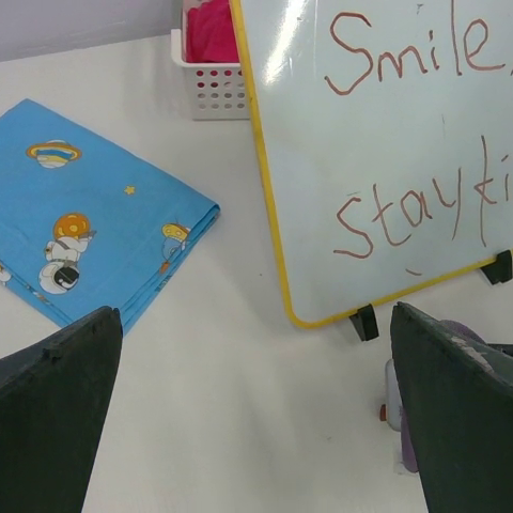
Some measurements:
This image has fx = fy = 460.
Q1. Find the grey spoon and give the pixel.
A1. no grey spoon visible

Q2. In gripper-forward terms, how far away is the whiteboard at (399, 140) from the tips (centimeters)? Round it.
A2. 21

